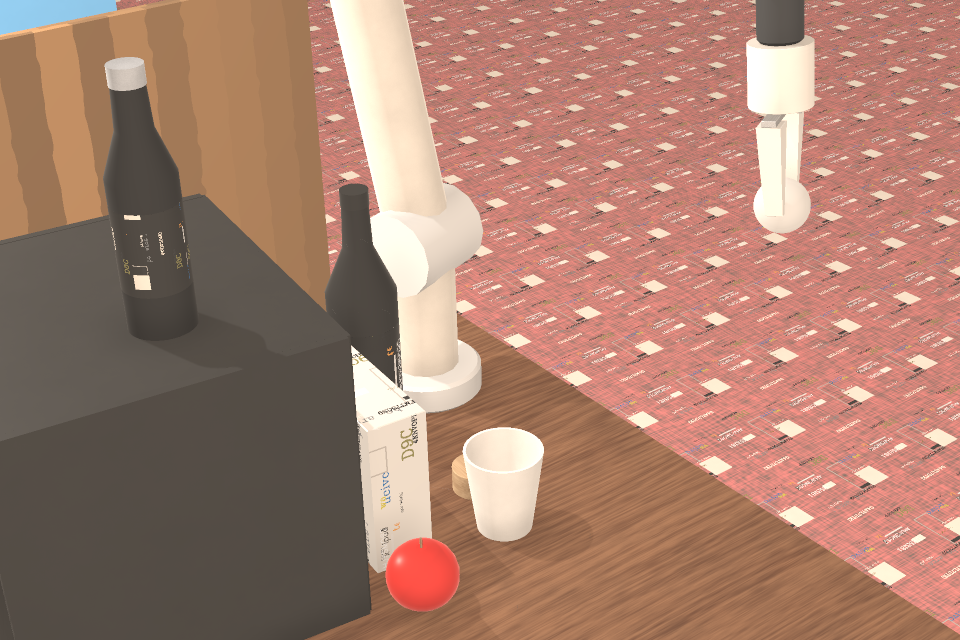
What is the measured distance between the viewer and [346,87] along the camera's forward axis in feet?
14.589

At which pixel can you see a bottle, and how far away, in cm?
(146, 213), 113.8 cm

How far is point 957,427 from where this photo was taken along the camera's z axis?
2.714 meters

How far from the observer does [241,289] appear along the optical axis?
1.271 meters

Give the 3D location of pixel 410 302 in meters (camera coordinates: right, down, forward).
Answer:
(-0.077, -0.019, 1.590)

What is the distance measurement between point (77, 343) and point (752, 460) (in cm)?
168.6

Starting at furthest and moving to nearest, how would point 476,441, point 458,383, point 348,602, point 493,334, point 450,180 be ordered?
point 450,180 > point 493,334 > point 458,383 > point 476,441 > point 348,602

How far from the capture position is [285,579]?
4.143ft

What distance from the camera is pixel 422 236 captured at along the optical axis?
5.006ft

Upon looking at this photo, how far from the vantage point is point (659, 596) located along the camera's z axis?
4.413ft

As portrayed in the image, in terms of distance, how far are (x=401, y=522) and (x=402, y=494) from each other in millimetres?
32

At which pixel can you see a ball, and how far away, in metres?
(792, 208), 1.290 metres

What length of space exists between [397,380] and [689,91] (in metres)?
2.998

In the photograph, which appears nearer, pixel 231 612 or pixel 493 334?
pixel 231 612

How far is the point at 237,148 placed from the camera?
194.9cm

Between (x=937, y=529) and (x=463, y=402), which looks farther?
(x=937, y=529)

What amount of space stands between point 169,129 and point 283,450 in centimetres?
80.1

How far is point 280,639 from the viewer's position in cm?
128.9

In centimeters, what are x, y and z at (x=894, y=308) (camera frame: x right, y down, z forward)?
(90.7, -2.5, 312.7)
